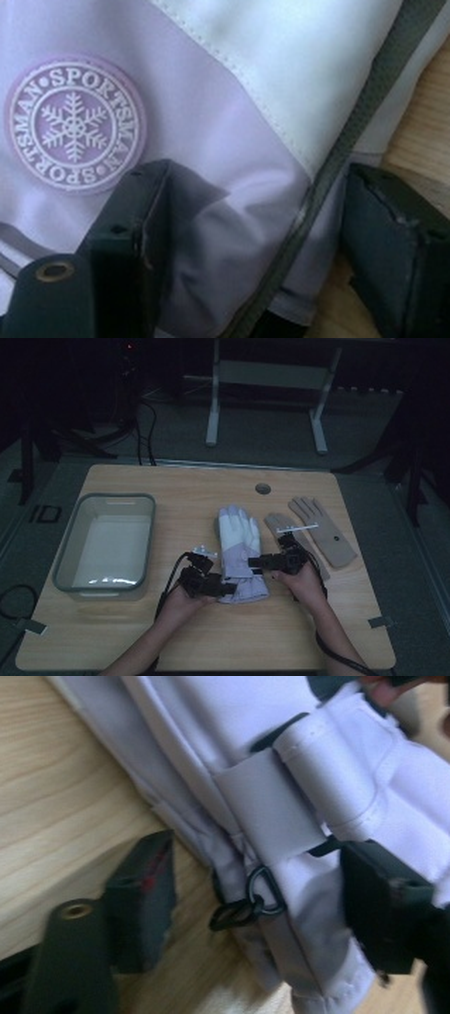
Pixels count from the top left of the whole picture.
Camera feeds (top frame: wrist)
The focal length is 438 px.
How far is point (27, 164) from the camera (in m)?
0.105
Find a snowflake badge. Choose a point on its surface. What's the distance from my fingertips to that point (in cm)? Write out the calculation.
Where the fingertips would meet: at (249, 204), depth ~ 11.2 cm
Snowflake badge: at (75, 125), depth ~ 10.2 cm
Ahead = object depth - fingertip depth = 10.2 - 11.2 = -1.0 cm
Right of the fingertips ~ -4.1 cm
Down from the fingertips ~ -1.9 cm
Straight-line distance = sqrt(ahead**2 + right**2 + down**2) = sqrt((-1.0)**2 + (-4.1)**2 + (-1.9)**2) = 4.6 cm
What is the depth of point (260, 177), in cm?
9.3
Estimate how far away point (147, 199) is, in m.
0.083
